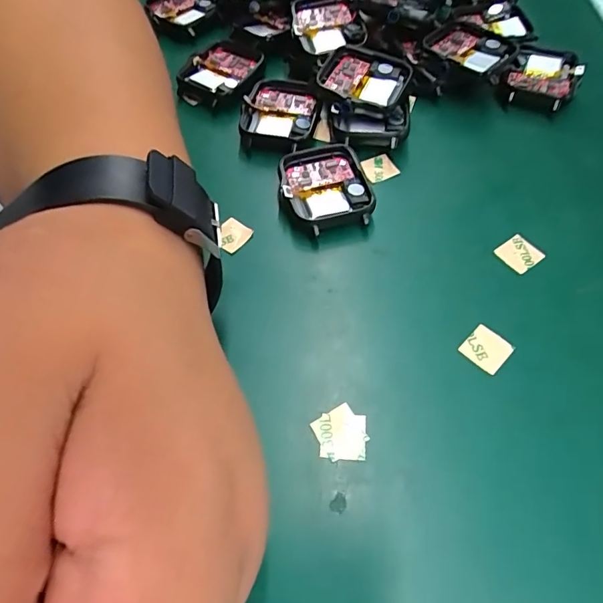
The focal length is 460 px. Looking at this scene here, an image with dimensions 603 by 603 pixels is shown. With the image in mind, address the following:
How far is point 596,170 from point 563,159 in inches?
0.62

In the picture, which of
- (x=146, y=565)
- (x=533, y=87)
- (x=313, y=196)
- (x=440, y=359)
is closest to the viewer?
(x=146, y=565)

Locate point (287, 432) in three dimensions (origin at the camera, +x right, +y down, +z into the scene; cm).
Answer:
(-0.5, 4.6, 16.1)

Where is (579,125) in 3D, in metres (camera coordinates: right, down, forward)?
(0.140, -0.089, 0.233)

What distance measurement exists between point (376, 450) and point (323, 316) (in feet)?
0.181

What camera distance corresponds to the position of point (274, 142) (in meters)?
0.228

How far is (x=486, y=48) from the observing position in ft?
0.798

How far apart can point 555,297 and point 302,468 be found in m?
0.123

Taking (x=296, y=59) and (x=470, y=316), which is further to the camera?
(x=296, y=59)

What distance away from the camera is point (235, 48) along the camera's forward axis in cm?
26.2

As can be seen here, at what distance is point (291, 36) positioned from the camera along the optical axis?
0.841 feet

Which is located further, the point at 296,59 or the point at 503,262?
the point at 296,59

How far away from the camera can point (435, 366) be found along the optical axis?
0.174 metres

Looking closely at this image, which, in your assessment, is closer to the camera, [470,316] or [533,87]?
[470,316]

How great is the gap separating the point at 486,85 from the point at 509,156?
0.147 feet

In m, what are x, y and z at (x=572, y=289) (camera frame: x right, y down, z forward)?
(0.112, -0.005, 0.190)

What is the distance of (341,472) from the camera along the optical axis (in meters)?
0.153

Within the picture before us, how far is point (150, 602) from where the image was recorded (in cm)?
6.9

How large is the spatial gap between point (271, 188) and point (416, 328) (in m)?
0.105

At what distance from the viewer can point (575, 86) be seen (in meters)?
0.239

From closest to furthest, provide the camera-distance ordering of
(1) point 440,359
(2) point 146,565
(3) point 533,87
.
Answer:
(2) point 146,565 → (1) point 440,359 → (3) point 533,87

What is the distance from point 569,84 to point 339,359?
194 mm

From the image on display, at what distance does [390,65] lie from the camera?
233 millimetres
